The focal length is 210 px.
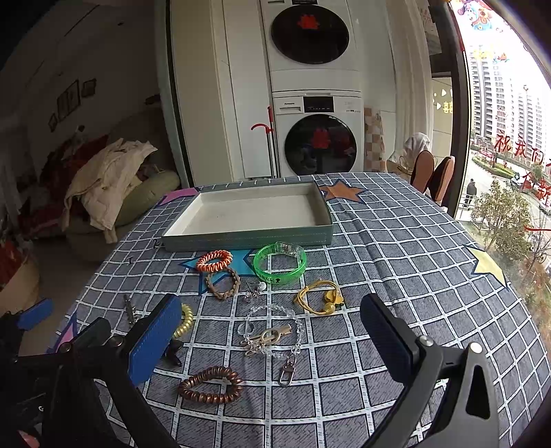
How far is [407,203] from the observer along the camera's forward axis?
41.9 cm

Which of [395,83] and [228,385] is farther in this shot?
[395,83]

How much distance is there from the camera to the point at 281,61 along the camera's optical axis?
100.6 cm

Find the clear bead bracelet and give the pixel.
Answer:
[270, 331]

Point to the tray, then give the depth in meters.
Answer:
(248, 237), 0.325 meters

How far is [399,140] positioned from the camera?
107.9cm

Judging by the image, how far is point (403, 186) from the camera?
1.640ft

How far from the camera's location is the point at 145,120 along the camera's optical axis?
1270mm

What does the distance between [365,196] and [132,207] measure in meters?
1.075

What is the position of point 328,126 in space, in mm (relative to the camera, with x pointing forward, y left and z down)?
(1214, -381, -710)

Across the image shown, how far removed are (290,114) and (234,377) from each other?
4.568ft

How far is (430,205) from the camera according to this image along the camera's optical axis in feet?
1.289

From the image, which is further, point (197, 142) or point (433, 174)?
point (197, 142)

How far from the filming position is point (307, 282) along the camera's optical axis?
0.267m

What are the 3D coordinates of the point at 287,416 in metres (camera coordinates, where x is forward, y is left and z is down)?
(0.130, -0.015, 0.152)

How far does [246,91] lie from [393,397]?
1.538 meters

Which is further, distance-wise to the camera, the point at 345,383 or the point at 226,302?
the point at 226,302

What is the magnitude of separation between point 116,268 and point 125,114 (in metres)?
2.308

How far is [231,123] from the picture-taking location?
118.6 cm
